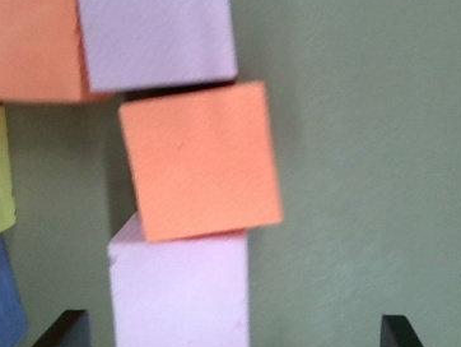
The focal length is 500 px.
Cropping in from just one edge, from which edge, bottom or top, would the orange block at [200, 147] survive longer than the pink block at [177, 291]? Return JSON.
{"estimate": "bottom"}
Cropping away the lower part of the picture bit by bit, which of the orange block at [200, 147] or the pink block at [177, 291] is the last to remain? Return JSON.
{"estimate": "the orange block"}
